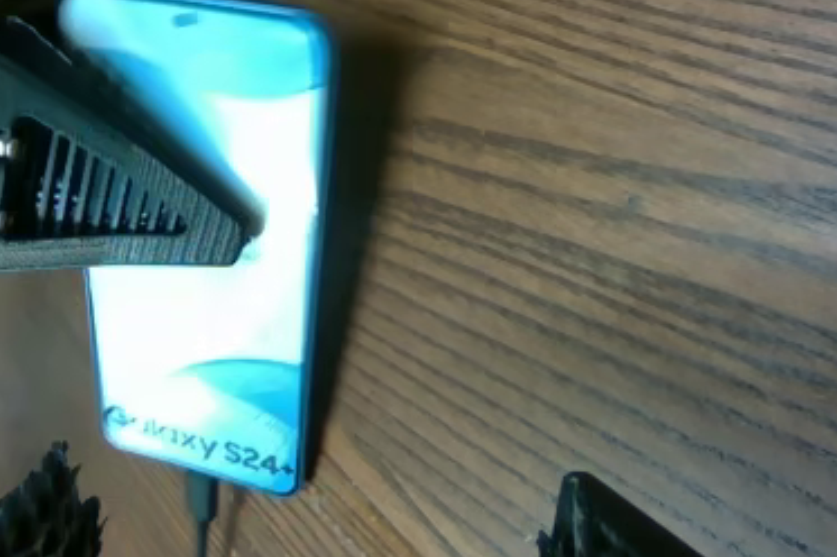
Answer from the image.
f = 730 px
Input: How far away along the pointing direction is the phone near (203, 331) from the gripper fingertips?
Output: Along the gripper's pointing direction, the phone near (203, 331) lies ahead of the fingertips by 11.7cm.
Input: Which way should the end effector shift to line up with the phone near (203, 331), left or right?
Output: To center on the phone near (203, 331), the arm must translate left.
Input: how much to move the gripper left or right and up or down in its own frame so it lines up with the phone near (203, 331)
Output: Aligning the claw with the phone near (203, 331) in gripper coordinates takes 4.0cm to the left and 4.5cm down.
